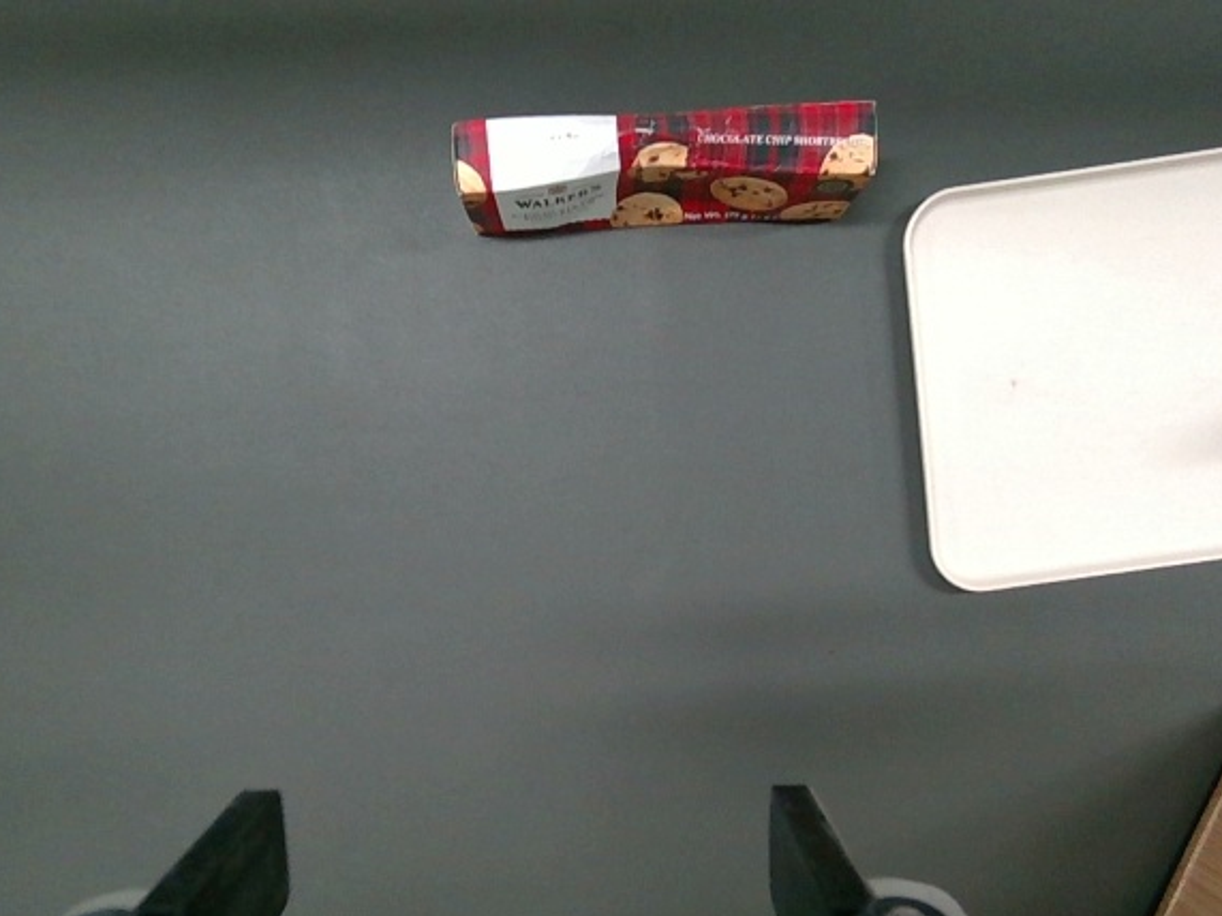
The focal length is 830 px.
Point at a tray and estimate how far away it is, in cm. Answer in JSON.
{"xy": [1086, 300], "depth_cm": 54.1}
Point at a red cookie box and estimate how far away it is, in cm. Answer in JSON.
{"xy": [786, 161], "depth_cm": 45.4}
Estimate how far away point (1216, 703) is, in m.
0.573
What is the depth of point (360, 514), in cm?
56.3
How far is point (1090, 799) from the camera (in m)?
0.581
